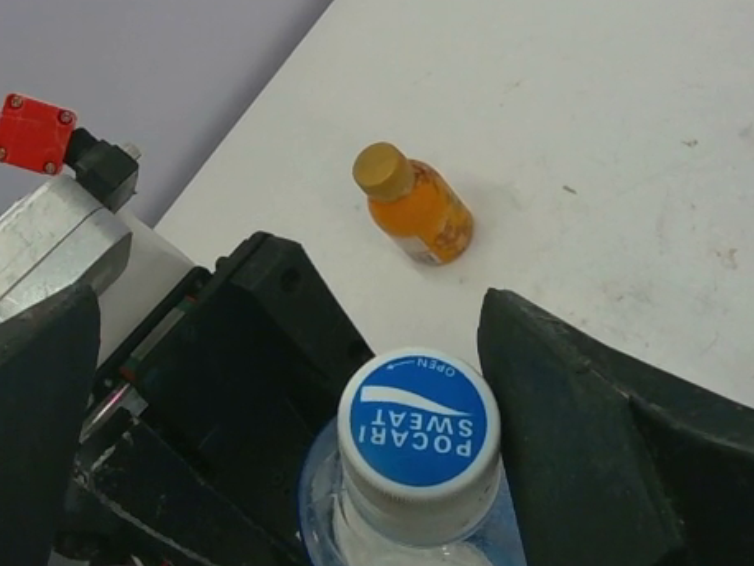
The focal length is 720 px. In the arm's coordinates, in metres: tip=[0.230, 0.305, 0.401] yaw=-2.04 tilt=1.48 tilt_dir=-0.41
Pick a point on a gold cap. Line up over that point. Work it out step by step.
Gold cap: at (379, 167)
Where the gripper would land: (647, 551)
Offset right in the image ≈ -0.103 m
Offset up in the image ≈ 0.256 m
Image right, in the arm's axes = (cos(yaw), sin(yaw)) = (cos(-2.04), sin(-2.04)) = (-0.452, -0.892)
Image up, in the arm's axes = (-sin(yaw), cos(yaw)) = (0.892, -0.452)
Move = offset right · image right + offset up · image up = -0.103 · (-0.452, -0.892) + 0.256 · (0.892, -0.452) = (0.275, -0.024) m
Target = tip + move = (0.230, 0.305) + (0.275, -0.024) = (0.505, 0.281) m
Length of the move = √(0.275² + (-0.024)²) = 0.276 m
Lined up to begin with (within 0.02 m)? 0.276 ≥ 0.02, so no
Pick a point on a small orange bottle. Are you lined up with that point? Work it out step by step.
Small orange bottle: at (418, 213)
Where the gripper would land: (647, 551)
Offset right in the image ≈ -0.093 m
Offset up in the image ≈ 0.236 m
Image right, in the arm's axes = (cos(yaw), sin(yaw)) = (cos(-2.04), sin(-2.04)) = (-0.452, -0.892)
Image up, in the arm's axes = (-sin(yaw), cos(yaw)) = (0.892, -0.452)
Move = offset right · image right + offset up · image up = -0.093 · (-0.452, -0.892) + 0.236 · (0.892, -0.452) = (0.253, -0.024) m
Target = tip + move = (0.230, 0.305) + (0.253, -0.024) = (0.483, 0.281) m
Length of the move = √(0.253² + (-0.024)²) = 0.254 m
Lined up (within 0.02 m)? 0.254 ≥ 0.02, so no
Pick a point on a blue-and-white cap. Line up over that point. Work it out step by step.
Blue-and-white cap: at (418, 430)
Where the gripper would land: (647, 551)
Offset right in the image ≈ 0.025 m (measured parallel to the ground, though from here the point appears left of the landing spot)
Offset up in the image ≈ -0.029 m (measured parallel to the ground, though from here the point appears above the landing spot)
Image right, in the arm's axes = (cos(yaw), sin(yaw)) = (cos(-2.04), sin(-2.04)) = (-0.452, -0.892)
Image up, in the arm's axes = (-sin(yaw), cos(yaw)) = (0.892, -0.452)
Move = offset right · image right + offset up · image up = 0.025 · (-0.452, -0.892) + (-0.029) · (0.892, -0.452) = (-0.037, -0.009) m
Target = tip + move = (0.230, 0.305) + (-0.037, -0.009) = (0.193, 0.296) m
Length of the move = √((-0.037)² + (-0.009)²) = 0.038 m
Lined up to begin with (within 0.02 m)? 0.038 ≥ 0.02, so no
